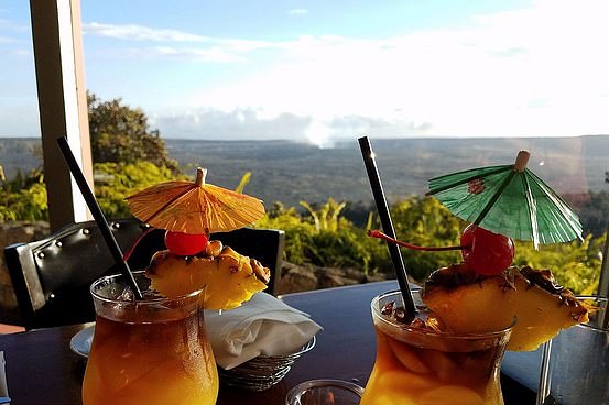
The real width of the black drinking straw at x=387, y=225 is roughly 0.6 centimeters.
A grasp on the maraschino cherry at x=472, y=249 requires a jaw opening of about 2.5 centimeters.
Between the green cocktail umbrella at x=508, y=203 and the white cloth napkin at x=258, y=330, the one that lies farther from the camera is the white cloth napkin.
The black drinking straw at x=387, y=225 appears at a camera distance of 52.4 centimeters.
